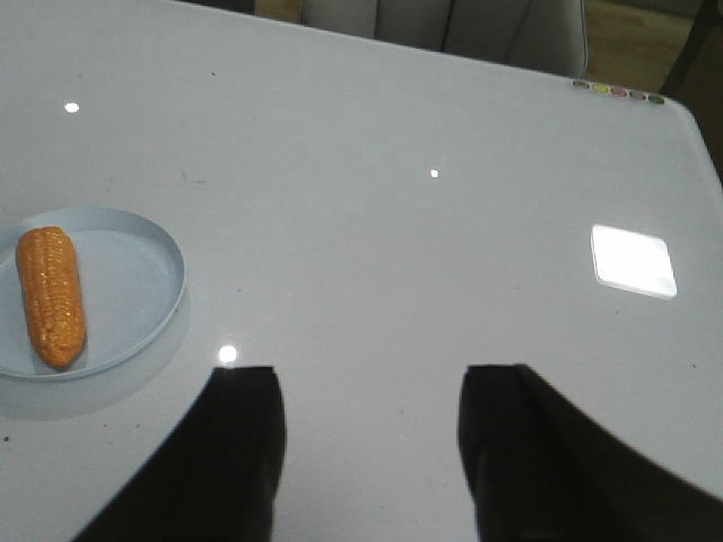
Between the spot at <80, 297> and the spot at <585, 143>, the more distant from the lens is the spot at <585, 143>.
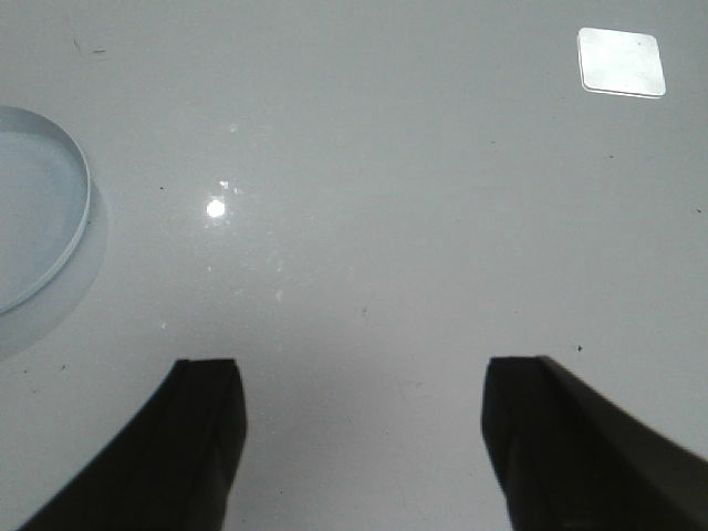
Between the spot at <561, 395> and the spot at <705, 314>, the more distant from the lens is the spot at <705, 314>.
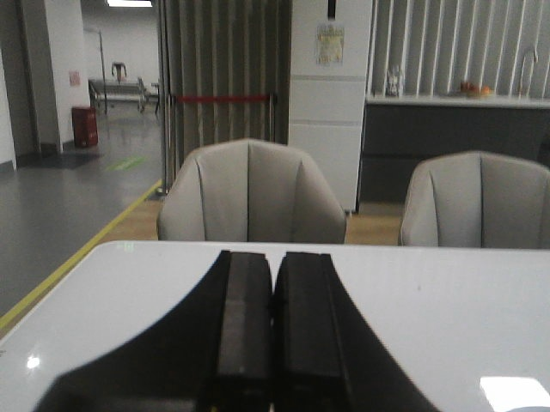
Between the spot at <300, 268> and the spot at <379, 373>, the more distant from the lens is the spot at <300, 268>.
